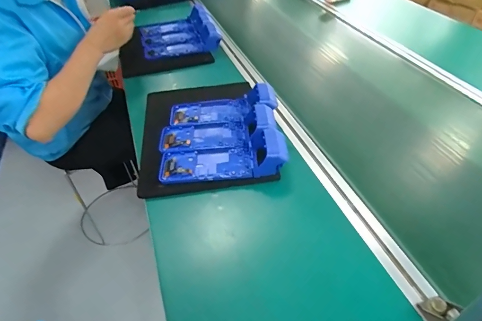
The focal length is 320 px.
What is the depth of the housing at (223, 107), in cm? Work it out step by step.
Edges: (169, 123), (275, 95)
Physical size ≈ 23.9 cm
Apparent size = √((275 − 169)² + (123 − 95)²) = 110 px
Distance from the camera = focal length × physical size ÷ apparent size = 320 × 23.9 ÷ 110 = 69.5 cm
